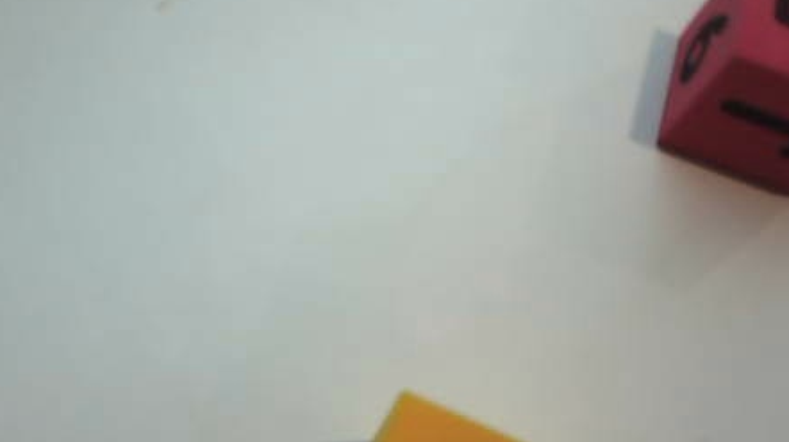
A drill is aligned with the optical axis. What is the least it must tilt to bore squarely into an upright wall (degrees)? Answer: 63°.
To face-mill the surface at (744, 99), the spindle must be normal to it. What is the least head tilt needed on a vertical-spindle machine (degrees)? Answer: 89°.
